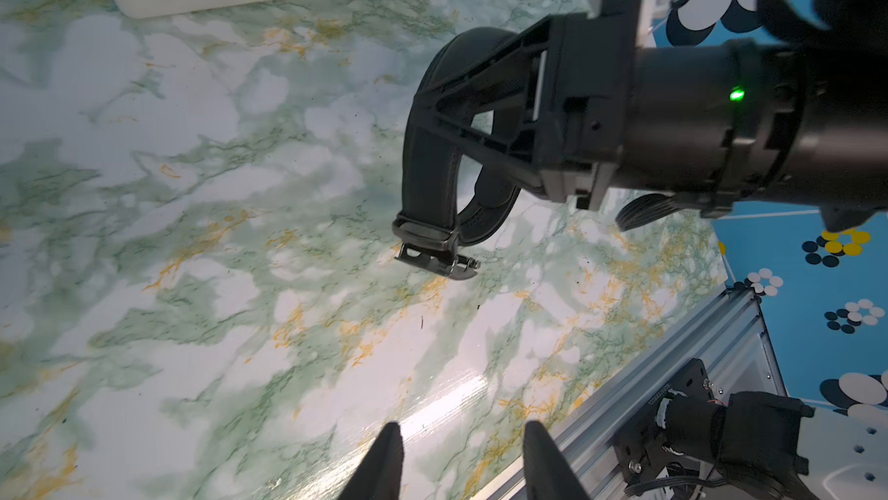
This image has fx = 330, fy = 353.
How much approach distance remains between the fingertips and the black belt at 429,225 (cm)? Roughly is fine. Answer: 12 cm
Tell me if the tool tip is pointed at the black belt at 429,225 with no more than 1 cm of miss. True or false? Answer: false
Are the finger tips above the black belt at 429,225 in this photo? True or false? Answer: false
